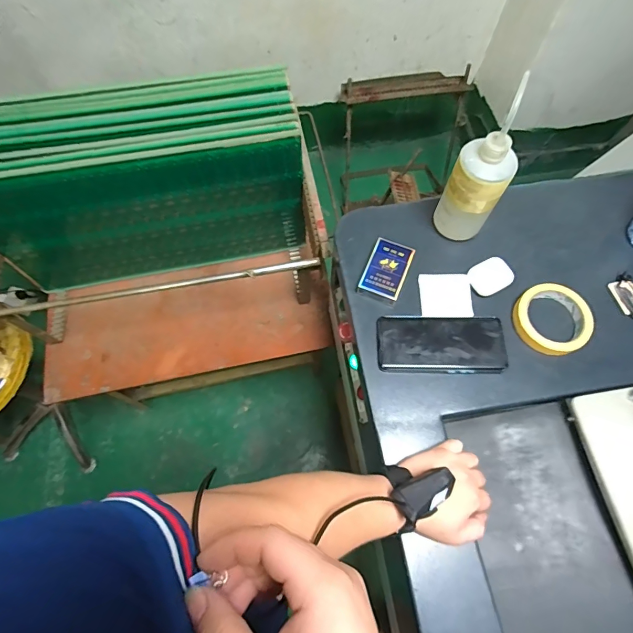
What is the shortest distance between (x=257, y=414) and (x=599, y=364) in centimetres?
101.6

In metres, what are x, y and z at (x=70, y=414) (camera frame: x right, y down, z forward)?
(-0.812, 0.323, 1.336)

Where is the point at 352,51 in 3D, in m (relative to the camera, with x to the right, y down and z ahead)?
(0.124, -0.899, 1.371)

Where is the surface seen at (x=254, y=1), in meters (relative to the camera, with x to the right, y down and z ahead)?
(-0.189, -0.960, 1.232)

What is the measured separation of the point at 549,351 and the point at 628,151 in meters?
0.63

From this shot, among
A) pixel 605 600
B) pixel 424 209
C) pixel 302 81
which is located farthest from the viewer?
pixel 302 81

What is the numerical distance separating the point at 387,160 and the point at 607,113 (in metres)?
0.83

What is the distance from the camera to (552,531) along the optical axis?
487 millimetres

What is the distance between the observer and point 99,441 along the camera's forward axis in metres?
1.36

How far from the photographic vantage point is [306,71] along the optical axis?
4.593 ft

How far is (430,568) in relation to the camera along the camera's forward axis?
1.492 feet

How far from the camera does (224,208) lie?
839 mm

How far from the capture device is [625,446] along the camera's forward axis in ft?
1.63

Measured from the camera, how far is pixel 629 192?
0.65m

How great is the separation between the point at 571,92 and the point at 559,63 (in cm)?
13.5

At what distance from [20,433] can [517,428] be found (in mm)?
1445

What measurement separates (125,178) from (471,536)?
739mm

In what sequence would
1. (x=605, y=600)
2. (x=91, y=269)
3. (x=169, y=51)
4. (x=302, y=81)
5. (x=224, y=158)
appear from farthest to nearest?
(x=302, y=81), (x=169, y=51), (x=91, y=269), (x=224, y=158), (x=605, y=600)

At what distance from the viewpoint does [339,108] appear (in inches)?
60.44

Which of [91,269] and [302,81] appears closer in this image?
[91,269]

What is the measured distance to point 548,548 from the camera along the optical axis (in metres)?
0.48

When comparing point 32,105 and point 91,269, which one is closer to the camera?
point 32,105
